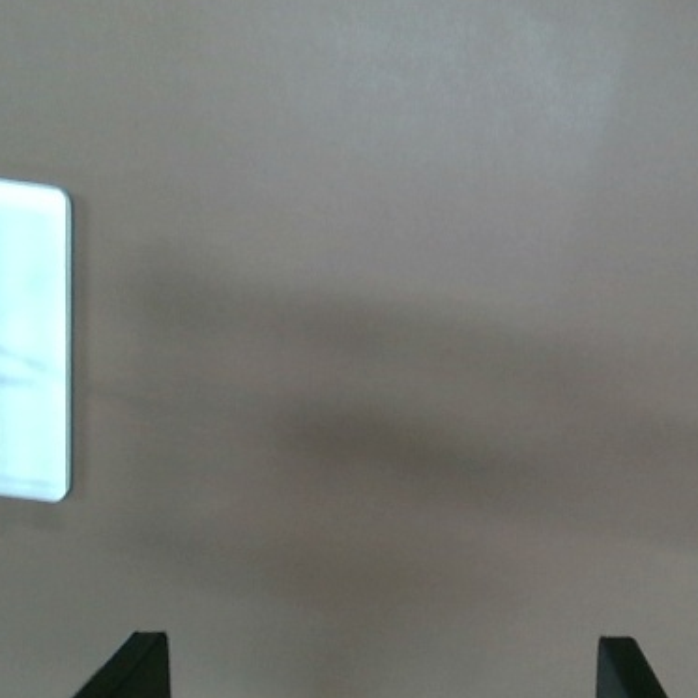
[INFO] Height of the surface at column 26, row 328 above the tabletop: 0.0 cm
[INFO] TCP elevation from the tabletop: 38.1 cm
